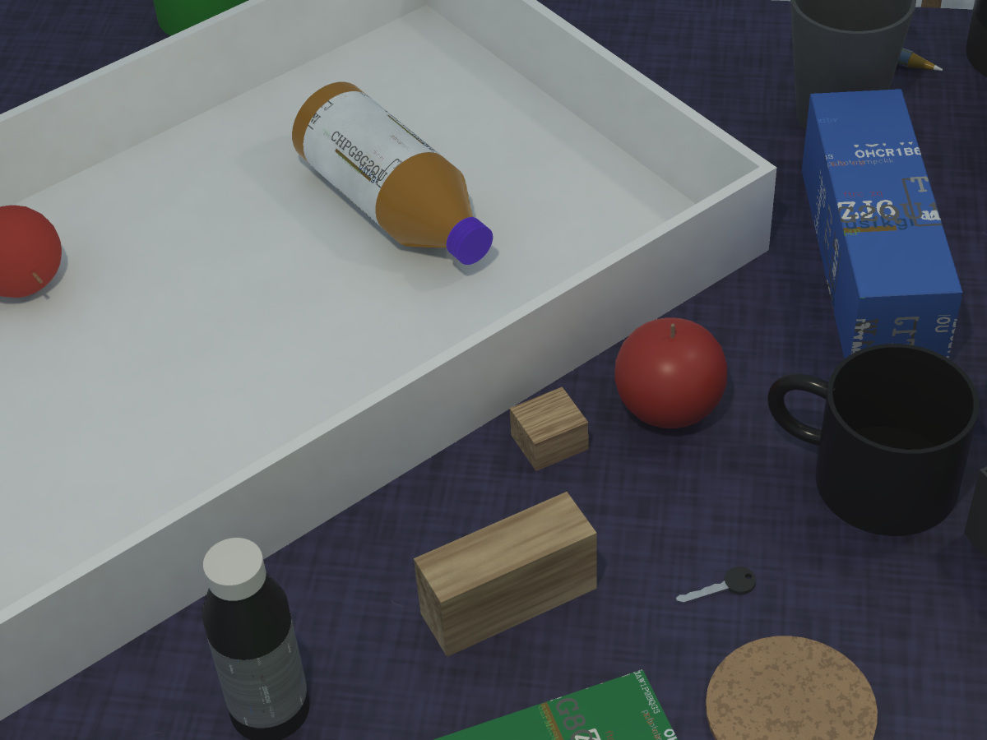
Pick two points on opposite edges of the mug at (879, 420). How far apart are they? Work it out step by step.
True size: about 11.3 cm
Opposite edges: (856, 351), (918, 532)
Size in the image = sqrt((918 - 856)^2 + (532 - 351)^2) = 191 px
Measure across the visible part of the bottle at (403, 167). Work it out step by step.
True size: about 6.4 cm
Opposite edges: (366, 213), (424, 142)
Size in the image = sqrt((424 - 366)^2 + (213 - 142)^2) = 92 px
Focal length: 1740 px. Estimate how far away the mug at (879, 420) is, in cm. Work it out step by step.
Distance from the camera = focal length * true size / size in the image = 1740 * 11.3 / 191 = 102.9 cm
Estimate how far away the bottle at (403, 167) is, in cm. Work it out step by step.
Distance from the camera = focal length * true size / size in the image = 1740 * 6.4 / 92 = 121.0 cm
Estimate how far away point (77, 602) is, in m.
0.96
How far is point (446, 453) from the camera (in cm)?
109.8
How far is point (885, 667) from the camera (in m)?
0.97
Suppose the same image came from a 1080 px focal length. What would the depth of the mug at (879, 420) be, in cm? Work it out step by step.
Distance from the camera = focal length * true size / size in the image = 1080 * 11.3 / 191 = 63.9 cm
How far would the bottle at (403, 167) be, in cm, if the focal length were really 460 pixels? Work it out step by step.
Distance from the camera = focal length * true size / size in the image = 460 * 6.4 / 92 = 32.0 cm
